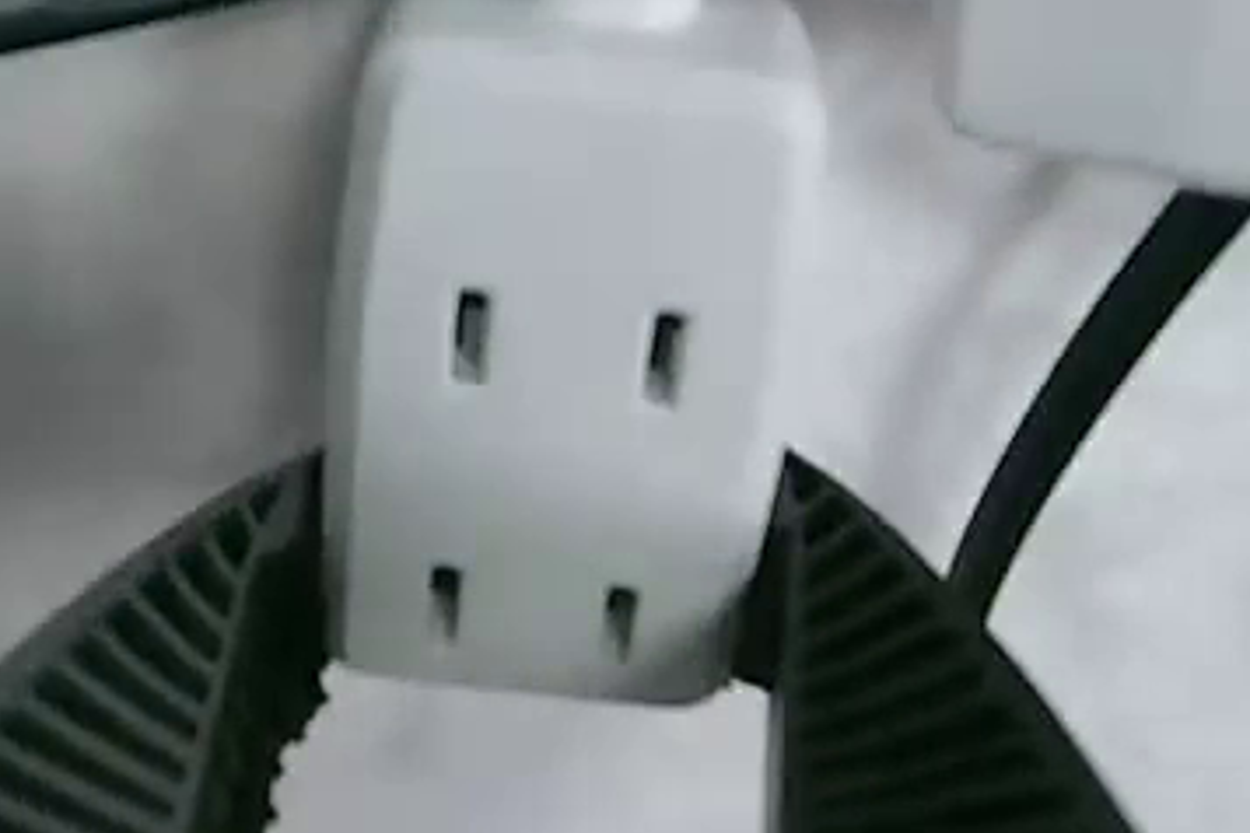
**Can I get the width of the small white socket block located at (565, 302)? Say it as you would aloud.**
Thirty-one millimetres

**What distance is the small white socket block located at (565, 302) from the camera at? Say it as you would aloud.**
One hundred seven millimetres

